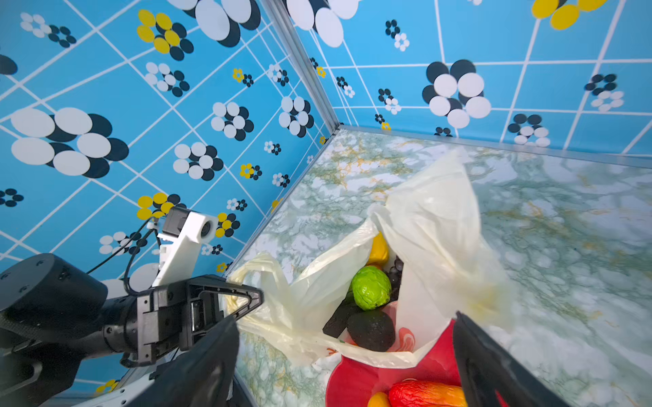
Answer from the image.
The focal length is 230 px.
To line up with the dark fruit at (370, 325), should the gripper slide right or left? right
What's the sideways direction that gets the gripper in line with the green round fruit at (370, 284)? right
